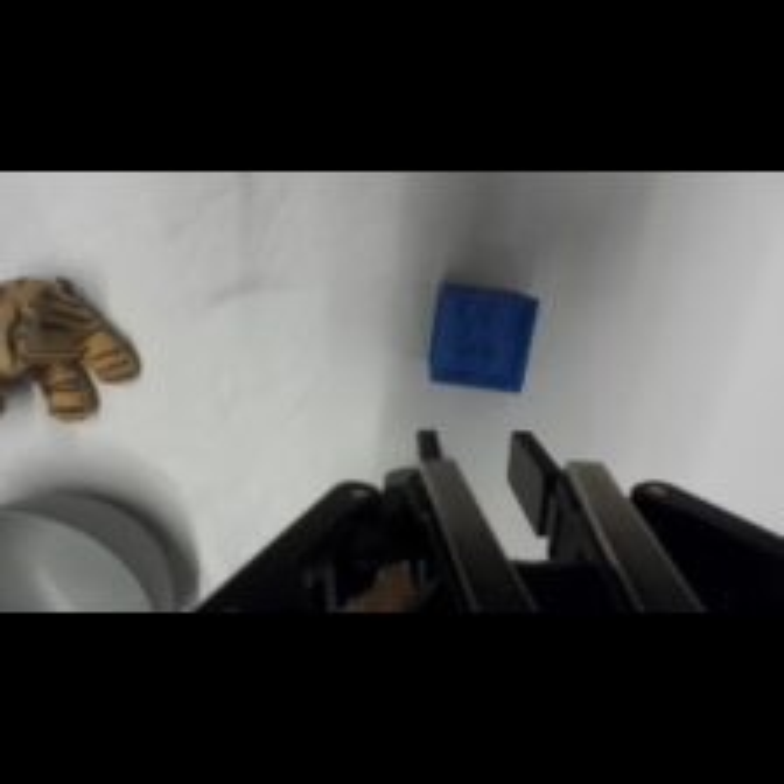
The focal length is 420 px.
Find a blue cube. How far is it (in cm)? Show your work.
Position in the image: (484, 337)
Opposite edges: (475, 388), (489, 287)
Size in pixels = √((489 − 475)² + (388 − 287)²) = 102 px
True size ≈ 6.0 cm
Distance from the camera = focal length × true size / size in pixels = 420 × 6.0 / 102 = 24.7 cm
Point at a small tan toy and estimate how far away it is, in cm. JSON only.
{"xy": [61, 348], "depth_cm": 27.1}
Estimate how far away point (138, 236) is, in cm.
28.5
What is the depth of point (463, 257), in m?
0.28
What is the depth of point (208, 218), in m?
0.28
